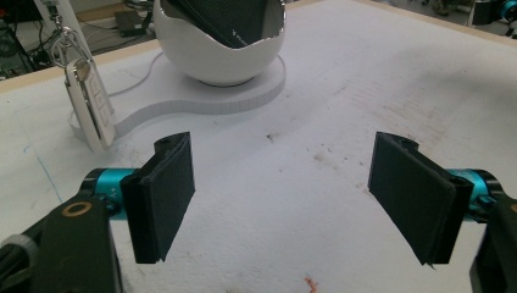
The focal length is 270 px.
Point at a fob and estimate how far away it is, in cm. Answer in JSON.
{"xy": [83, 82], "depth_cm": 20.0}
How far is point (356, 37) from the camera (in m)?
0.453
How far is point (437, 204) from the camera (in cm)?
7.3
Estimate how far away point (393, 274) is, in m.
0.170
